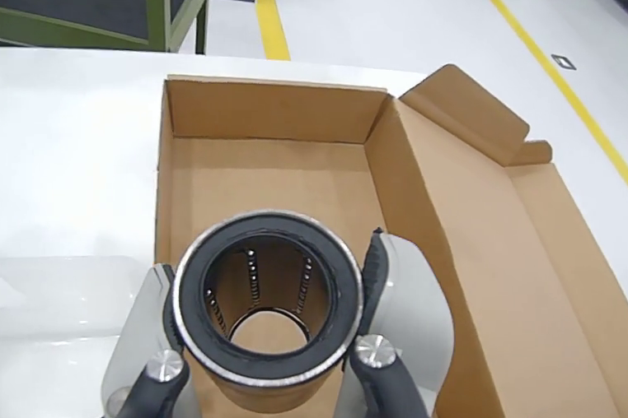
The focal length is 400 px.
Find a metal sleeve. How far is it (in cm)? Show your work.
Location: (264, 366)
Endpoints: (200, 364), (341, 240)
Apparent size = sqrt((341 - 200)^2 + (364 - 240)^2) = 188 px
True size ≈ 5.1 cm
Depth = focal length * true size / apparent size = 400 * 5.1 / 188 = 10.9 cm
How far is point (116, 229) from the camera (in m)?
0.340
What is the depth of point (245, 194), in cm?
37.3
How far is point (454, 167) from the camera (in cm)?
37.9
